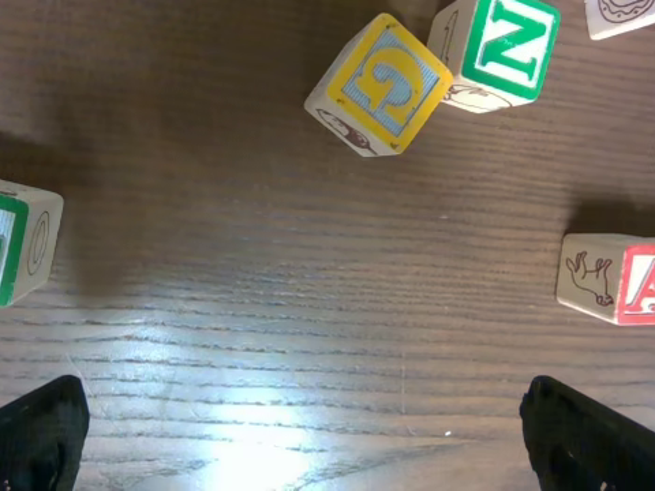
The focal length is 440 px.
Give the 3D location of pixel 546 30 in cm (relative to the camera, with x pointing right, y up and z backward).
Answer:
(6.8, 6.7, -14.2)

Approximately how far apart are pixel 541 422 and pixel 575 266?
0.114 m

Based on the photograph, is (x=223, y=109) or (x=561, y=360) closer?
(x=223, y=109)

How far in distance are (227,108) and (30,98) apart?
0.202 feet

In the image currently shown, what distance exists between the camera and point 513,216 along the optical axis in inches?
7.26

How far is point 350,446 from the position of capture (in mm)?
182

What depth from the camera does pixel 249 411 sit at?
6.63 inches

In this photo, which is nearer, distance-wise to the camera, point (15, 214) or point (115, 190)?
point (15, 214)

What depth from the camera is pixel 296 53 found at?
152 millimetres

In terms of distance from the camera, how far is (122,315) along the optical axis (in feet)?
0.494

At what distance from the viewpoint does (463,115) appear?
0.172 m

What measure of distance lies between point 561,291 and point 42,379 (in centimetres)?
20.4

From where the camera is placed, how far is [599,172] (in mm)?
192

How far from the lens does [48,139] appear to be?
0.136m

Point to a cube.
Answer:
[651,285]

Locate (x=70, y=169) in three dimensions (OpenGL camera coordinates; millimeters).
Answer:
(-84, 25, -139)

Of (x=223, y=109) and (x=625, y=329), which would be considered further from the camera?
(x=625, y=329)

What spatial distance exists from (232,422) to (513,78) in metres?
0.155
